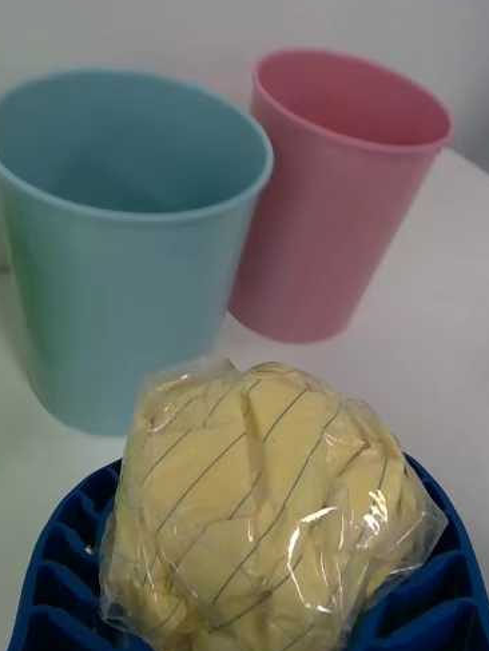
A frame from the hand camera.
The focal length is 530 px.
Query: Which is at a greater distance from the camera, the spot at (x=345, y=36) or the spot at (x=99, y=99)?
Result: spot at (x=345, y=36)
Query: Need depth of the spot at (x=19, y=502) from the camera. (Unit: mm)
Result: 369
Query: Tell me the distance between the camera and the spot at (x=6, y=163). (Unit: mm)
Result: 299
Query: Can you tell how far the spot at (x=152, y=247) is from the camera in mm?
Result: 261
Query: Depth-wise, which is further back, the spot at (x=251, y=284) or the spot at (x=39, y=182)?
Result: spot at (x=251, y=284)
Query: Between the spot at (x=251, y=284) and the spot at (x=39, y=182), what's the distance in mm?
Result: 198
